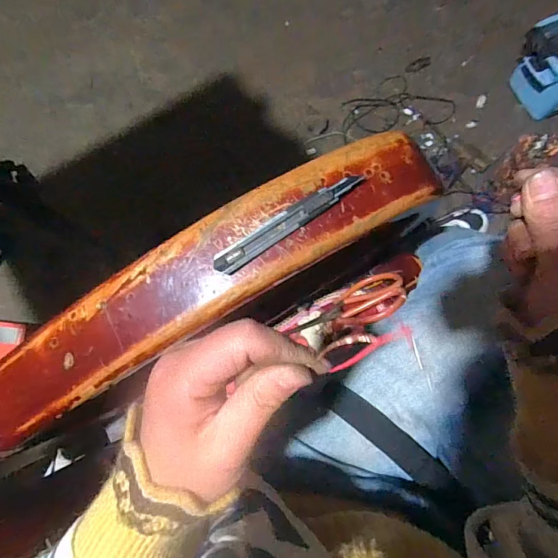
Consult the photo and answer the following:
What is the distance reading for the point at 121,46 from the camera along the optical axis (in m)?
1.068

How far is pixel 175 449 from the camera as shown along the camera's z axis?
7.42 inches

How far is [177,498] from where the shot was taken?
0.189 m

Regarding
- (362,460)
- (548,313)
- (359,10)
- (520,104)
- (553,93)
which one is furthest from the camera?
(359,10)

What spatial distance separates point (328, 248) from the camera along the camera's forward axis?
353mm

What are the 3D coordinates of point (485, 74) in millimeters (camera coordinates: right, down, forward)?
(523, -517, 1002)

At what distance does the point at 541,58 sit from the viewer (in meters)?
0.846

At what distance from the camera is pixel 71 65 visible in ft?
3.529

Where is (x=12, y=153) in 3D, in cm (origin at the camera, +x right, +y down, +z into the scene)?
(-65.7, -30.9, 97.7)

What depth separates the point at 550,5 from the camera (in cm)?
101.9

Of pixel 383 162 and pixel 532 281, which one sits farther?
pixel 383 162

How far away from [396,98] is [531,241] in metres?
0.880

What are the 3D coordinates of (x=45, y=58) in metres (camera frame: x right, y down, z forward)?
(-0.639, -0.605, 1.083)

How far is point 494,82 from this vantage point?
996 mm

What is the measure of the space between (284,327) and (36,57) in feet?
3.522

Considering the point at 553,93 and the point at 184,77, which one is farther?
the point at 184,77

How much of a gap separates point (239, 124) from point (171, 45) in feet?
0.959

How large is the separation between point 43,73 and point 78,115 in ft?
0.598

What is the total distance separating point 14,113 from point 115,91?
0.876 feet

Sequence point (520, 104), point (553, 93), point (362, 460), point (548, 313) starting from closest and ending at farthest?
1. point (548, 313)
2. point (362, 460)
3. point (553, 93)
4. point (520, 104)

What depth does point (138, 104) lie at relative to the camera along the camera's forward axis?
1021 millimetres

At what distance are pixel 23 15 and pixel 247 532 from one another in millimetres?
1430

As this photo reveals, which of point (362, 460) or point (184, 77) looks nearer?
point (362, 460)
